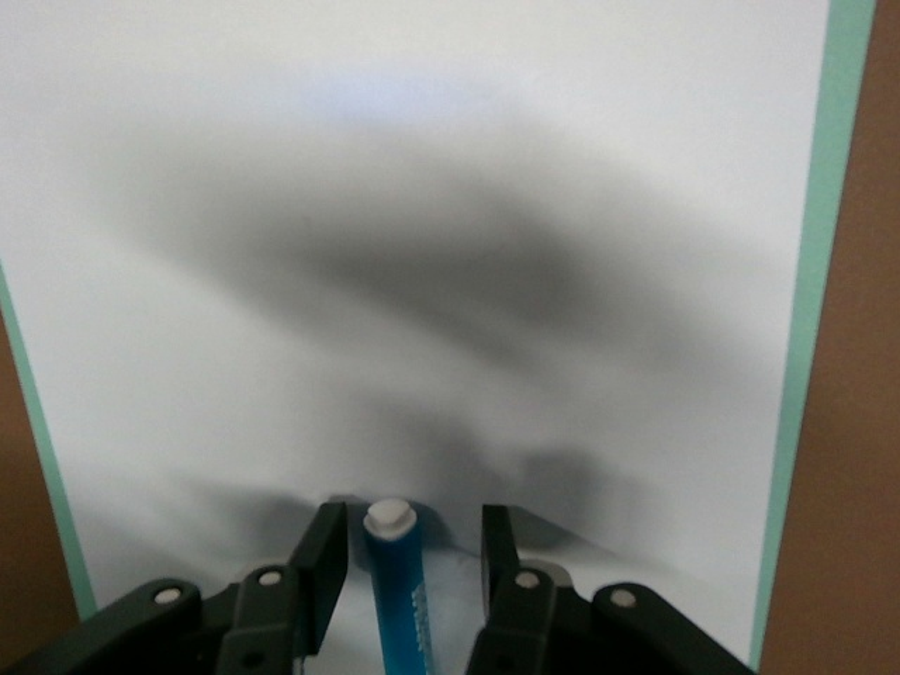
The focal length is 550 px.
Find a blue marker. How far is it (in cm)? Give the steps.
Position in the image: (391, 523)
Endpoints: (374, 590), (423, 585)
Size in the image = √((423 − 374)² + (590 − 585)²) = 49 px
True size ≈ 1.4 cm
Distance = focal length × true size ÷ size in the image = 550 × 1.4 ÷ 49 = 15.7 cm
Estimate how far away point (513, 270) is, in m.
0.142
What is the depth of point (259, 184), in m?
0.139
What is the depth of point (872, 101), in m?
0.128
